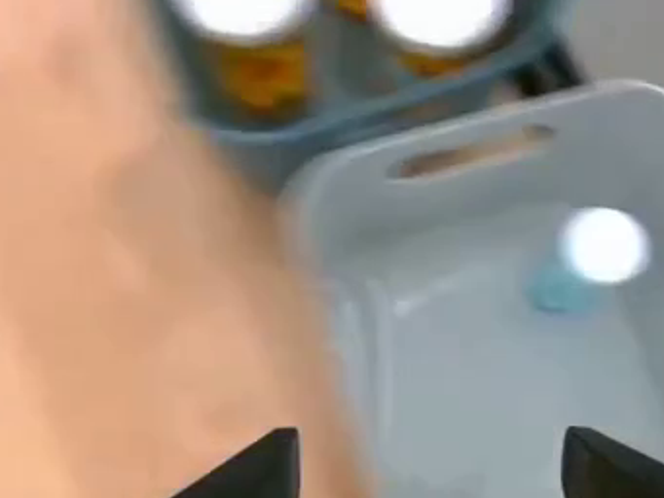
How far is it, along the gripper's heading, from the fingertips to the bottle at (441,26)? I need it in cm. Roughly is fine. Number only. 15
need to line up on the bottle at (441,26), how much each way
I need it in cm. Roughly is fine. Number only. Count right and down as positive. +1, -8
